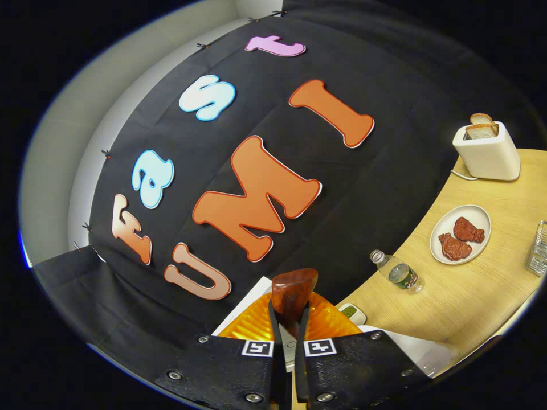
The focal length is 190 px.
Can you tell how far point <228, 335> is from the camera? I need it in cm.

~6.8 centimetres

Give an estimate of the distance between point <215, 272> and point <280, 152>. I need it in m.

~0.561 metres

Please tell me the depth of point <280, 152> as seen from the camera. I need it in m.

~0.543 metres

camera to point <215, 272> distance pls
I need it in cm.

~65.4 centimetres

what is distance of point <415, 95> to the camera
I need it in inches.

~17.1 inches

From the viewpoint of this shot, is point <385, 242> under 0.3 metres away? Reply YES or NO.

NO

